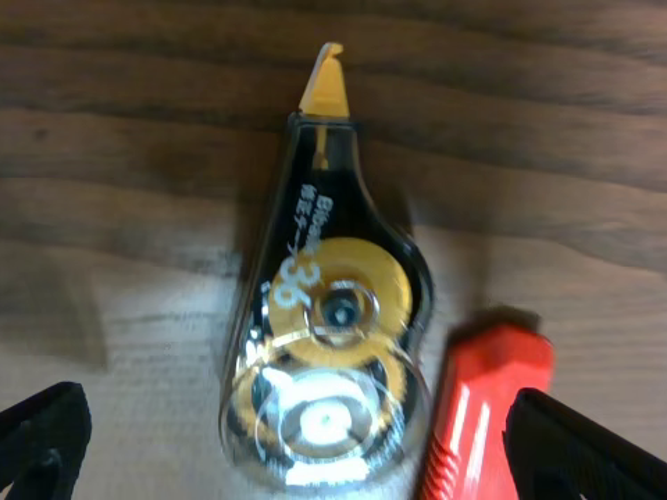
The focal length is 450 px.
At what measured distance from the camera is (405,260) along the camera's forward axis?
0.089 meters

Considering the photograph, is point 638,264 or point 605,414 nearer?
point 638,264

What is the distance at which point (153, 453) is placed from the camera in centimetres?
11.6

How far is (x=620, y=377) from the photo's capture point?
12.8 cm

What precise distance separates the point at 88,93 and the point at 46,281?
0.136ft

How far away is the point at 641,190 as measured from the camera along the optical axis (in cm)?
10.5

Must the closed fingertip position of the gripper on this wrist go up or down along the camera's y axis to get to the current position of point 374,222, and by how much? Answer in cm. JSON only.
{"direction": "up", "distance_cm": 3.9}

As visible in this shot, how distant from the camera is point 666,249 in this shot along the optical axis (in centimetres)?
11.2

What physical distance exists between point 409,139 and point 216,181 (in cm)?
3.9

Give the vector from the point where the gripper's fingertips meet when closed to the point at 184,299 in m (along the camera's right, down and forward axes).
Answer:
(-0.024, -0.023, 0.003)

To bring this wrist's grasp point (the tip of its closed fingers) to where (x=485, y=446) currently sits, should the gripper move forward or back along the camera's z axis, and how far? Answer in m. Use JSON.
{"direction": "forward", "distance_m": 0.021}

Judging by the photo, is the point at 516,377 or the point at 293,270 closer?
the point at 293,270

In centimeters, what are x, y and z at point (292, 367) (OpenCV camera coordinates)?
(-0.9, 2.5, 9.5)

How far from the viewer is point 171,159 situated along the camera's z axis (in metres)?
0.085

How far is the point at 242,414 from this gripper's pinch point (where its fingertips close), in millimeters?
11

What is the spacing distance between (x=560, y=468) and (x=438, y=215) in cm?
5.2

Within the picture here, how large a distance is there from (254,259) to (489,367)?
6.0 cm

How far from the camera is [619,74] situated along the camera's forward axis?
0.093 metres

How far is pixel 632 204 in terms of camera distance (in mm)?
106

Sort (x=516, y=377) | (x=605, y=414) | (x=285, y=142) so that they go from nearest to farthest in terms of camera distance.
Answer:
(x=285, y=142) < (x=516, y=377) < (x=605, y=414)

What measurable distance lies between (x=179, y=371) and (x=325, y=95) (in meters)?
0.072

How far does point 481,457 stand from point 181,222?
0.094m

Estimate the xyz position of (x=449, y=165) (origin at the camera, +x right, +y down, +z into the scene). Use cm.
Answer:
(2.4, -1.7, 9.5)

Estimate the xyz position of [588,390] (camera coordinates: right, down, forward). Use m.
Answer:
(0.069, 0.039, 0.129)

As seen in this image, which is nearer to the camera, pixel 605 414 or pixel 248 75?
pixel 248 75

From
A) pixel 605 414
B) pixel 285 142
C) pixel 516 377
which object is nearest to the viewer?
pixel 285 142

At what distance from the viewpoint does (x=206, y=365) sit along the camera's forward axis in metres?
0.106
